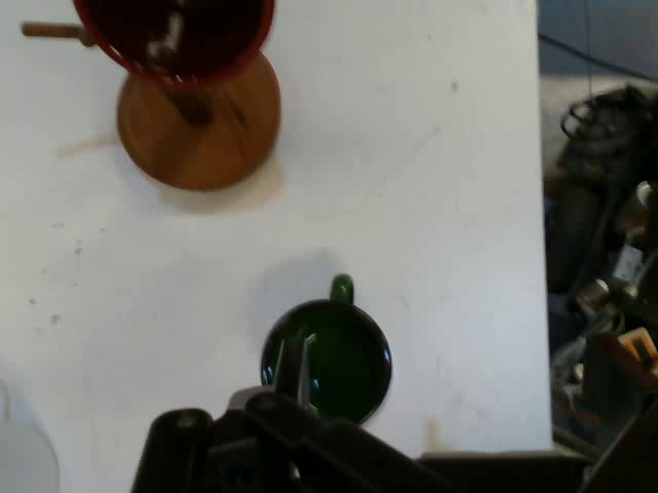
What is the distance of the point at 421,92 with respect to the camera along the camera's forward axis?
21.33 inches

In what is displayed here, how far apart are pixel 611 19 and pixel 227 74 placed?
130.6 centimetres

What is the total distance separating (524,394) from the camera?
473 mm

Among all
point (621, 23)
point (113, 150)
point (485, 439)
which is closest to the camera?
point (485, 439)

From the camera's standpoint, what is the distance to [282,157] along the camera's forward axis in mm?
545

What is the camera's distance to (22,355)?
1.742 feet

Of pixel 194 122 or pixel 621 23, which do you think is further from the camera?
pixel 621 23

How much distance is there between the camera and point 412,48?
55.3 centimetres

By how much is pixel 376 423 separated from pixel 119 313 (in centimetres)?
23.4

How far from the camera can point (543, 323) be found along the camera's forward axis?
1.587 ft

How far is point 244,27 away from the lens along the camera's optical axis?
34.1 cm

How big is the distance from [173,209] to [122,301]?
90 mm

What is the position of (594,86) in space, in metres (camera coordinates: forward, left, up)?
(1.261, -0.532, 0.320)

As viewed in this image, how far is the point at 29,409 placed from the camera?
20.39 inches

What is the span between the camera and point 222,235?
21.05 inches

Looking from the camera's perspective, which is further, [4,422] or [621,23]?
[621,23]

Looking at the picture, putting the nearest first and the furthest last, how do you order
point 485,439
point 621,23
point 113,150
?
1. point 485,439
2. point 113,150
3. point 621,23

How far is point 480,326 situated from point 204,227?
0.246 m

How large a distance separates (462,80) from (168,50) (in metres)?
0.279

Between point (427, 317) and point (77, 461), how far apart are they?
0.302 metres

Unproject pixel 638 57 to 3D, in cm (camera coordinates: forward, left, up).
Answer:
(134.6, -66.3, 40.6)

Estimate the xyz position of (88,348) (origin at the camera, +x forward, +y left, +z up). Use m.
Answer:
(0.525, 0.202, -0.087)

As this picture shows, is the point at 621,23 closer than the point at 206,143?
No
